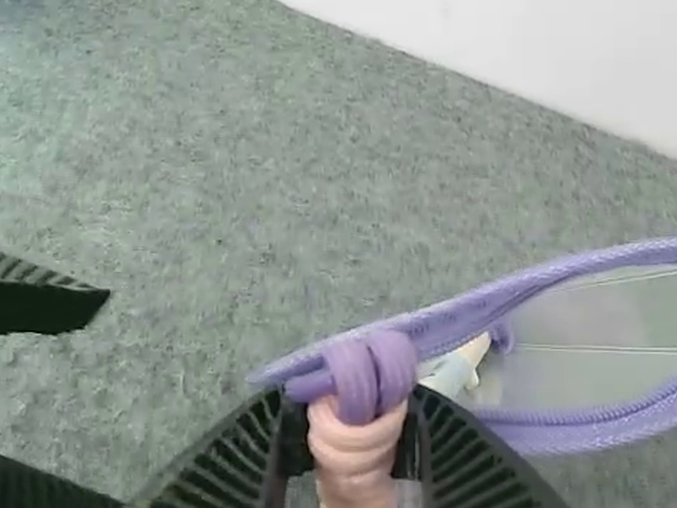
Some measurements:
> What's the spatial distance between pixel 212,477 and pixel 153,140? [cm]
approx 37 centimeters
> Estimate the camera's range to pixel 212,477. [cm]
9 centimeters from the camera.
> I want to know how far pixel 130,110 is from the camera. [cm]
The camera is 45 centimeters from pixel 130,110.
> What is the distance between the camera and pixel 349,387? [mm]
It's 111 millimeters away.
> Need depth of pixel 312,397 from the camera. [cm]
The camera is 11 centimeters from pixel 312,397.
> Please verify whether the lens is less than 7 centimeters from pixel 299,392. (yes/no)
no
